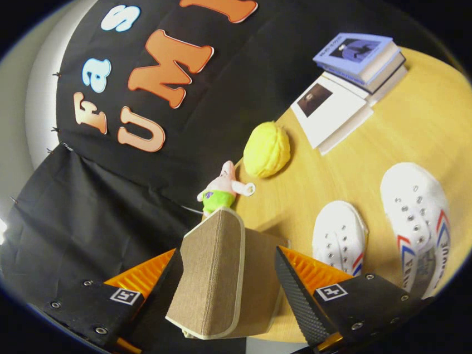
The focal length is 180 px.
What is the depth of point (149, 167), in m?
1.08
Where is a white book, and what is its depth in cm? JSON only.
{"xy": [330, 110], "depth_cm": 35.6}
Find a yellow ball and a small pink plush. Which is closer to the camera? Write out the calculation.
Yellow ball: pixel (265, 155), depth ≈ 44.7 cm
Small pink plush: pixel (223, 189), depth ≈ 61.1 cm
Compare the depths: 44.7 < 61.1
Closer: yellow ball
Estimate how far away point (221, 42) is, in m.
0.50
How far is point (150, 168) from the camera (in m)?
1.08
